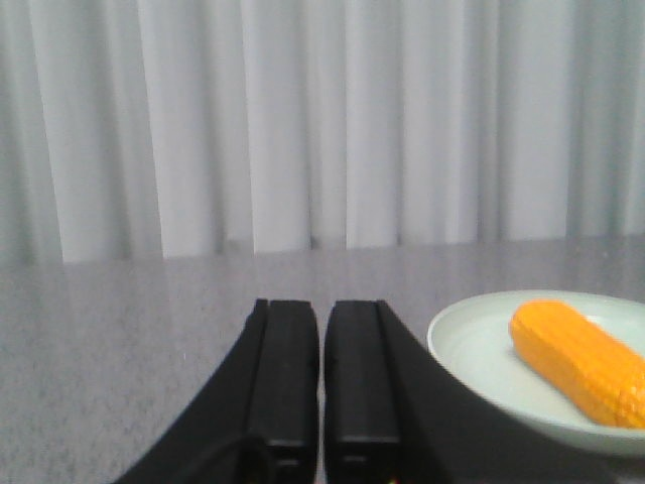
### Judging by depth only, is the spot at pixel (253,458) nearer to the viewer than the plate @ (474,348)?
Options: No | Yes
Yes

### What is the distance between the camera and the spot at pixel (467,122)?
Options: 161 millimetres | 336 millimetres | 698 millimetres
698 millimetres

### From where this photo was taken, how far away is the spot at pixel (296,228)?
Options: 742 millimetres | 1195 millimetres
742 millimetres

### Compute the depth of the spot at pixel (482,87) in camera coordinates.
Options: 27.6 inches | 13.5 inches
27.6 inches

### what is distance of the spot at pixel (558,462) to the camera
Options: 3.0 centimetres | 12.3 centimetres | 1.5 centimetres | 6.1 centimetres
6.1 centimetres

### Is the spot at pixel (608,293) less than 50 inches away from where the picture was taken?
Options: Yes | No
Yes

